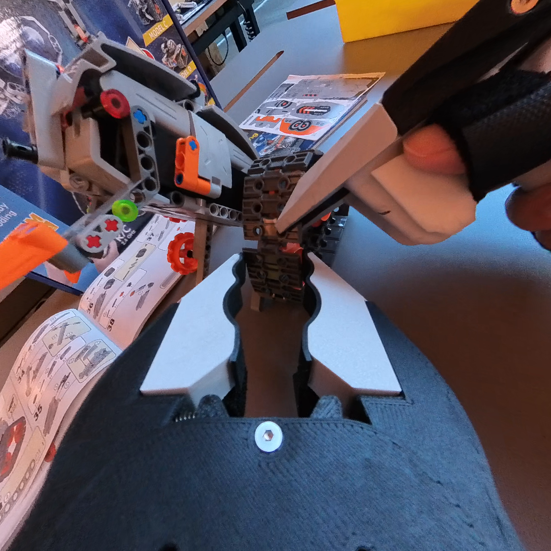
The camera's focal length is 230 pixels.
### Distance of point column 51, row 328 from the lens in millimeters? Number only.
242

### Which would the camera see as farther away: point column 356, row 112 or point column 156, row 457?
point column 356, row 112

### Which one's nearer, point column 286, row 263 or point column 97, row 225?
point column 97, row 225

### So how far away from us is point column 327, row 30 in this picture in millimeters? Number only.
421

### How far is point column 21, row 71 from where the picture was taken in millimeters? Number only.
194

